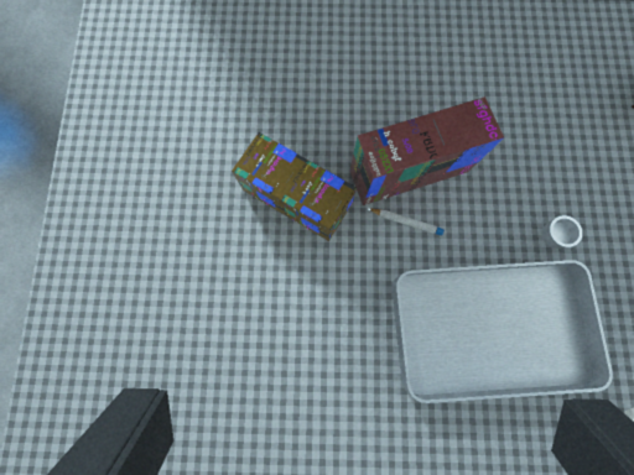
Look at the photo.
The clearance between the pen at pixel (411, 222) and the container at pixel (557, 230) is 0.12 m.
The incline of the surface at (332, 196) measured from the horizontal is 0°.
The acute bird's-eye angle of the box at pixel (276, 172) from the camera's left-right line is 31°.
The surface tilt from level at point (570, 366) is 0°.
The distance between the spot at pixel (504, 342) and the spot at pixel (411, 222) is 0.17 m.
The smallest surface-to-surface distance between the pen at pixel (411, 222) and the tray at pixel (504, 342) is 0.04 m.
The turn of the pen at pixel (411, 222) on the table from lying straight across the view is 19°.
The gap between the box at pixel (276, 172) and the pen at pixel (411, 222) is 0.02 m.
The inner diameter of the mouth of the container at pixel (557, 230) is 0.03 m.
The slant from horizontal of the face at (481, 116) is 0°.
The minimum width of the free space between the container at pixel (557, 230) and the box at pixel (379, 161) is 0.11 m.
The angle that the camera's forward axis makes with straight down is 12°.
